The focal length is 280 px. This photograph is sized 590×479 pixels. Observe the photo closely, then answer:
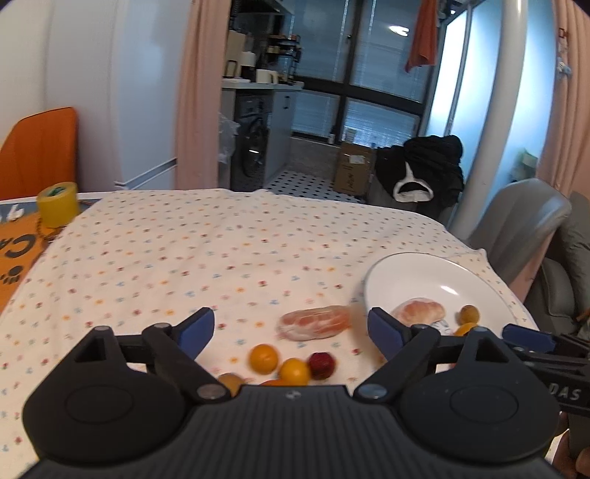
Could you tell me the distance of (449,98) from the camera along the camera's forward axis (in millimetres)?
1532

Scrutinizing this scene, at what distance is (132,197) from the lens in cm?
43.0

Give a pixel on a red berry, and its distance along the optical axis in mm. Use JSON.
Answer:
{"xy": [322, 365], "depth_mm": 207}

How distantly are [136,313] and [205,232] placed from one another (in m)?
0.164

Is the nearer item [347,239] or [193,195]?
[347,239]

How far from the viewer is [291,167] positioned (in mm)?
2810

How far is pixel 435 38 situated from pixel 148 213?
2129mm

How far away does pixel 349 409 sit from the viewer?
0.174 ft

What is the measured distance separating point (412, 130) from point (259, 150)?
1578 mm

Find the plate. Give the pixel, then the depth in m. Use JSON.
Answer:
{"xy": [417, 273], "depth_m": 0.318}

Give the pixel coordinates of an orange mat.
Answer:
[18, 258]

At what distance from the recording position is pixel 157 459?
0.035m

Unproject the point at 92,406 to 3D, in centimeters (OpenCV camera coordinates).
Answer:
(-4.7, 3.8, 4.4)

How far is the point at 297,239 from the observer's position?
37.9cm

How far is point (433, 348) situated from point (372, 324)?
0.157ft

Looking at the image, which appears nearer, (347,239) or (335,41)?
(347,239)

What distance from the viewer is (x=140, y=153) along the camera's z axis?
85.0 cm

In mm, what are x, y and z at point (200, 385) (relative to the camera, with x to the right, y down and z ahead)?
(-23, 36, 62)

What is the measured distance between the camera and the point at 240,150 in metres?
1.628

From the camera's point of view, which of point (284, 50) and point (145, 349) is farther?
point (284, 50)

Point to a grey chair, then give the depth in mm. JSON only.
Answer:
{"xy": [516, 217], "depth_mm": 851}

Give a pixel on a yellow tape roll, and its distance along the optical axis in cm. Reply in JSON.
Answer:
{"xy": [58, 206], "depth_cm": 31.6}
